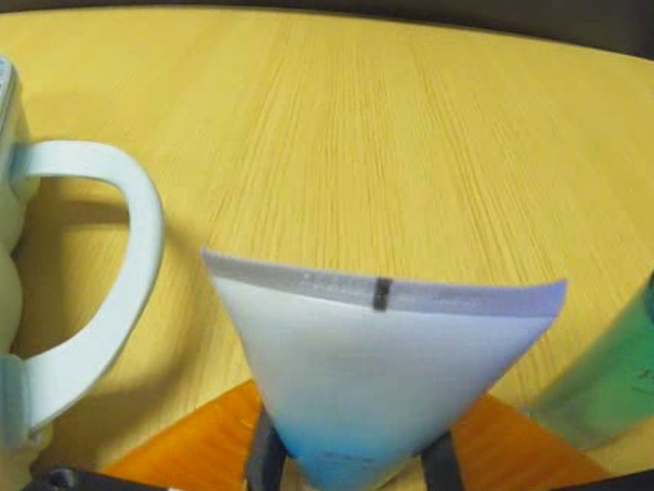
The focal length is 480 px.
Operator: Quick check: how far is the spot at pixel x=463, y=193 from the spot at pixel x=14, y=186?
A. 14.5 cm
B. 24.0 cm
Robot: B
Operator: quick q: the spot at pixel x=353, y=97 under 76 cm from the cam?
A. No
B. Yes
Robot: B
Operator: Find the distance between the spot at pixel x=14, y=186 and the camera.
A. 18.1 cm
B. 60.5 cm
C. 33.1 cm
D. 9.9 cm
Robot: A
Operator: Need the farther of the spot at pixel x=463, y=193 and the spot at pixel x=232, y=95 from the camera.
A. the spot at pixel x=463, y=193
B. the spot at pixel x=232, y=95
Robot: B
Operator: How far away does the spot at pixel x=377, y=140 sit from the point where this was shot?
A. 61.6 cm
B. 29.9 cm
Robot: B
Operator: How far off is the spot at pixel x=353, y=97 from the spot at pixel x=377, y=140?
A. 6.3 cm
B. 12.5 cm
C. 3.1 cm
Robot: A
Operator: How far would I have to move to get from the spot at pixel x=232, y=95 to the spot at pixel x=542, y=223 in a straight line?
A. 50.2 cm
B. 23.6 cm
Robot: B
Operator: Depth reading at the spot at pixel x=542, y=223?
A. 25.4 cm
B. 11.9 cm
C. 5.6 cm
Robot: A
